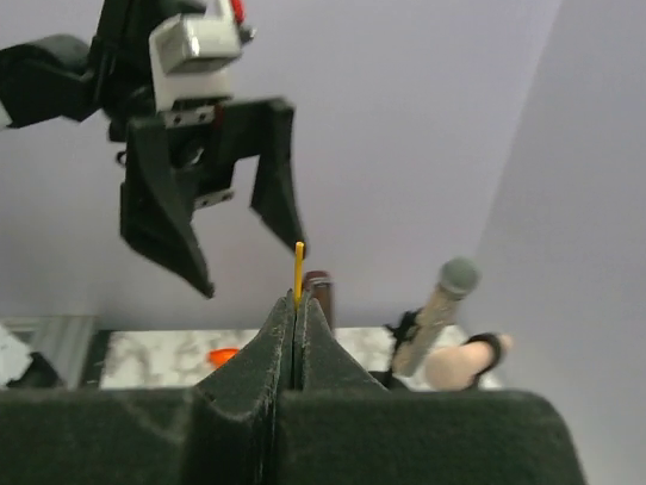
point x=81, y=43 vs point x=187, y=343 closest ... point x=81, y=43
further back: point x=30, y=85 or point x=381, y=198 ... point x=381, y=198
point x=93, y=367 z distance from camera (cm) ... 75.9
